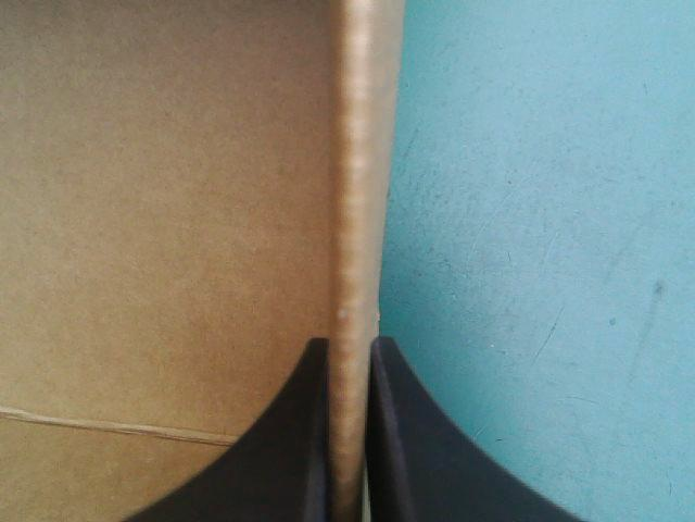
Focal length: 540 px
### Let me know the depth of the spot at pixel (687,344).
The depth is 34.4 cm.

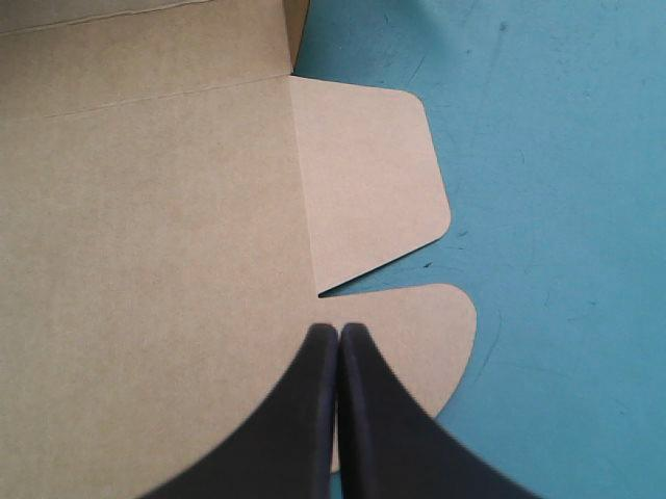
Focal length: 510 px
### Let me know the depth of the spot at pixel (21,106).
The depth is 38.9 cm.

